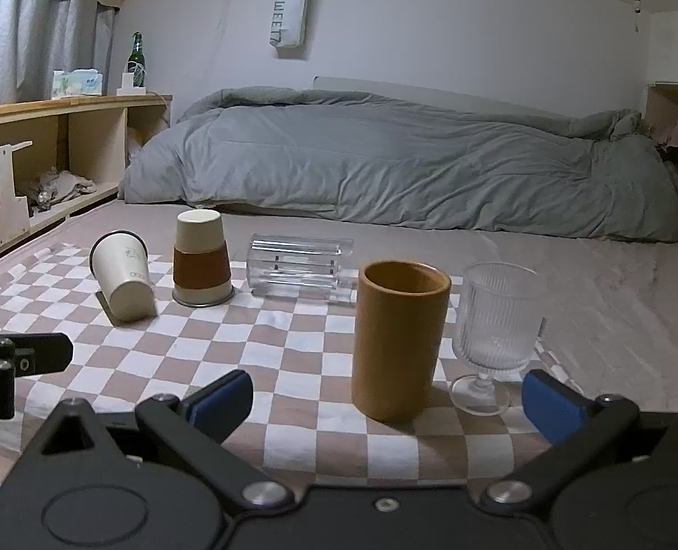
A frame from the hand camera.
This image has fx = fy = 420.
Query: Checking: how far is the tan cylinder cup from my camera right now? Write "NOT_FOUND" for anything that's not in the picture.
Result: ~0.301 metres
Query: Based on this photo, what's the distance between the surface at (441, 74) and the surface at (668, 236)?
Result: ~1.009 metres
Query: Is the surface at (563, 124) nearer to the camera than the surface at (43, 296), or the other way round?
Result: the surface at (43, 296)
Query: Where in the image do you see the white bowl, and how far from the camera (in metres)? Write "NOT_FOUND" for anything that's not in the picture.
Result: NOT_FOUND
